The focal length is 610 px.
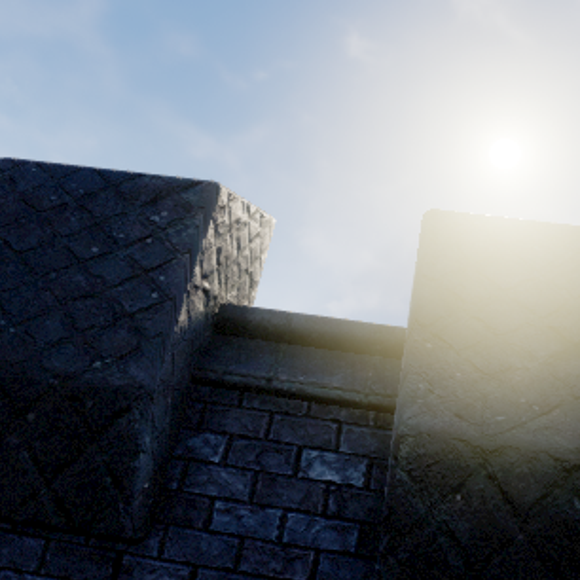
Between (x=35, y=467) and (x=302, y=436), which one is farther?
(x=302, y=436)

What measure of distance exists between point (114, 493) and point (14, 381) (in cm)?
71

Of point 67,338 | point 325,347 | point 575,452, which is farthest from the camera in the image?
point 325,347

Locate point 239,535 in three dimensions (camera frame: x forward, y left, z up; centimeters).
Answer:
(313, 22, -117)

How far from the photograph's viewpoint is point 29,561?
3243mm

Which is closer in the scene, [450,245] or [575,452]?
[575,452]

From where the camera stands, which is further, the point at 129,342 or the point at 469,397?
the point at 129,342

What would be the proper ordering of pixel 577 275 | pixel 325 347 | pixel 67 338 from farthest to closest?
pixel 325 347 → pixel 67 338 → pixel 577 275

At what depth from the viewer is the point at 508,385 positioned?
272 centimetres

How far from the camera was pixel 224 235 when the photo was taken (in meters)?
3.60

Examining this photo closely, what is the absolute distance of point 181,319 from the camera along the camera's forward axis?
3.16 meters

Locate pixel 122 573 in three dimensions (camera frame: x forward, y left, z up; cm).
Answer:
(315, 76, -132)

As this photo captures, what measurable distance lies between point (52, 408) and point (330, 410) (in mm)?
1337

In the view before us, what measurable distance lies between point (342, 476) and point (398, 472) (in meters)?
0.51

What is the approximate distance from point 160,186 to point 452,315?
5.73ft

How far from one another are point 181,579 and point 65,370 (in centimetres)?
112

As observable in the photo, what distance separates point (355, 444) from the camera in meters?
3.22

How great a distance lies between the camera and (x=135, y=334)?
10.1ft

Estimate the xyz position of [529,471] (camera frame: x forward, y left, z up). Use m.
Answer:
(2.60, -1.05, -0.78)

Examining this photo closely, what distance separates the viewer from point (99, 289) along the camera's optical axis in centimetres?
322

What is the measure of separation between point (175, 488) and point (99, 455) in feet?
1.55

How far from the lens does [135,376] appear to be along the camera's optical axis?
2.99m

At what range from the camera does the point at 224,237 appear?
360 cm
